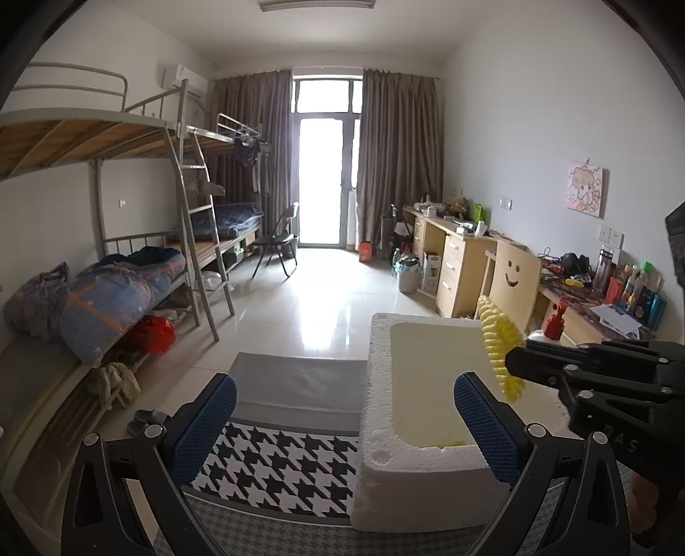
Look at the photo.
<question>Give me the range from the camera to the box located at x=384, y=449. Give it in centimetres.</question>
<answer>13.1 cm</answer>
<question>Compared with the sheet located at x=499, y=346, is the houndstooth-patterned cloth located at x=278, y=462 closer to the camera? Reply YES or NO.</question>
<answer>NO</answer>
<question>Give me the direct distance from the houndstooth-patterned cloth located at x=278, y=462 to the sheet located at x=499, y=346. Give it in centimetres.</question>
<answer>26.8 cm</answer>
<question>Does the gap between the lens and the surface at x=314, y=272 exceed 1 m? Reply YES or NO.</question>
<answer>YES</answer>
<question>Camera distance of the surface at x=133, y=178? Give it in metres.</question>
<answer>1.773 m</answer>
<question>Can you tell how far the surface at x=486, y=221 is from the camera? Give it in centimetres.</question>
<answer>221.0 cm</answer>
